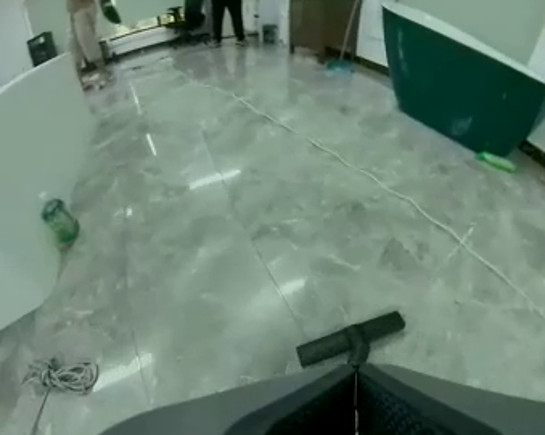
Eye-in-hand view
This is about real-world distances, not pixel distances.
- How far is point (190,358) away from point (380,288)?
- 51.8cm
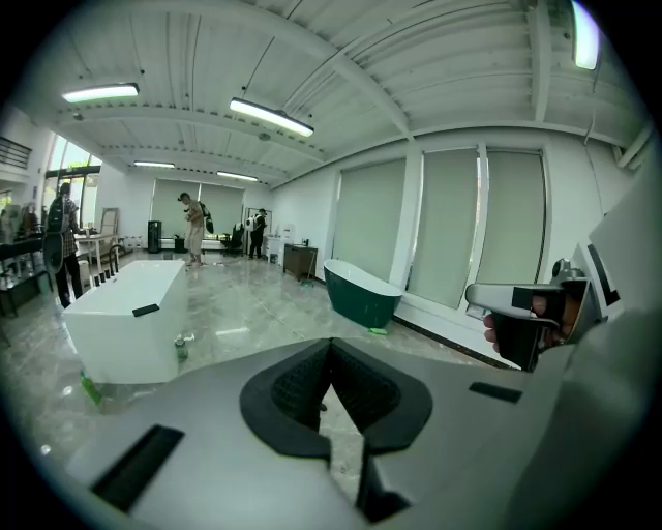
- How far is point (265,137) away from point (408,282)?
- 318.8cm
